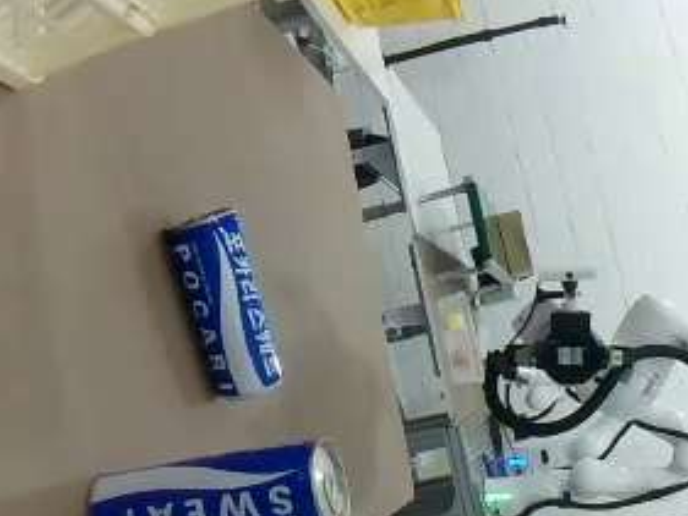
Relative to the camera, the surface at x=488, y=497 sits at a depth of 280.2 cm.
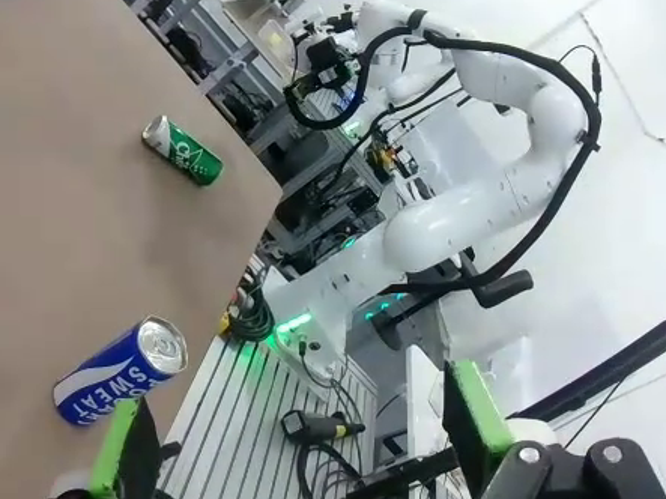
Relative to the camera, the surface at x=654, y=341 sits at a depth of 58.6 cm.
